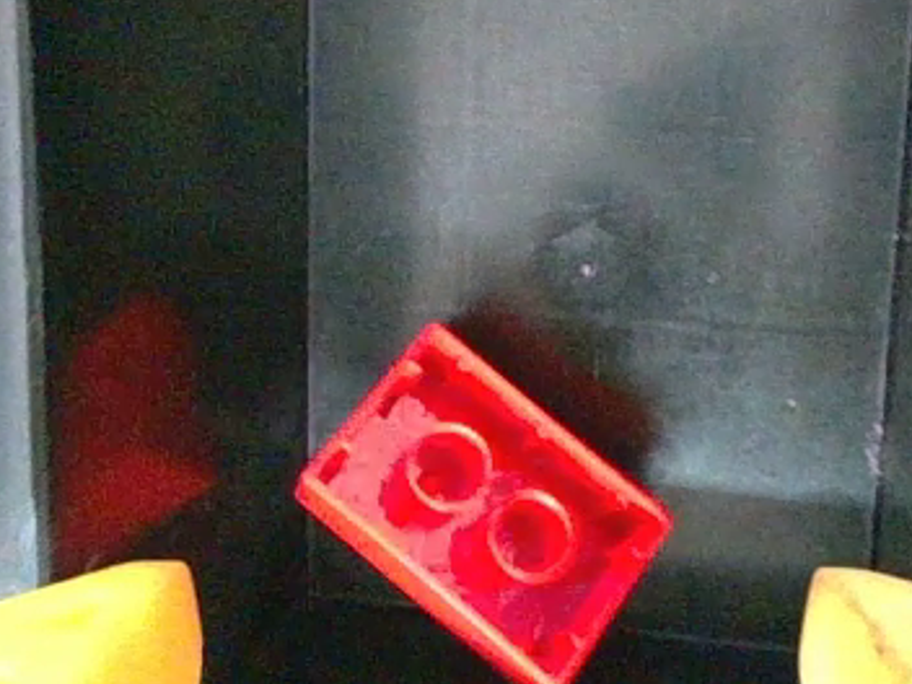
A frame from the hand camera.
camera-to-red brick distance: 15.8 centimeters.
